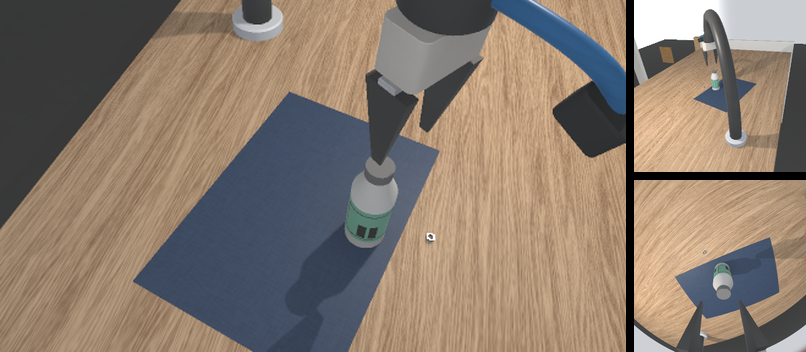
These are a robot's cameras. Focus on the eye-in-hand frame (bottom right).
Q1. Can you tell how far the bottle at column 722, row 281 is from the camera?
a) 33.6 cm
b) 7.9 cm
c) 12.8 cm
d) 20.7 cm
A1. d)

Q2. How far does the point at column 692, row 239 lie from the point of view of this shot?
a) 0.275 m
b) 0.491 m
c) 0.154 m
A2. a)

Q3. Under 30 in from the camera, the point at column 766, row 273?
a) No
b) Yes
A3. b)

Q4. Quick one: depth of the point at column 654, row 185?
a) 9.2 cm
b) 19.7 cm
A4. b)

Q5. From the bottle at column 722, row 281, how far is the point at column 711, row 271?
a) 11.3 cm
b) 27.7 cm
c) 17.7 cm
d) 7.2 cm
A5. a)

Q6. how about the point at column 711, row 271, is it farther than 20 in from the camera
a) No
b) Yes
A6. a)

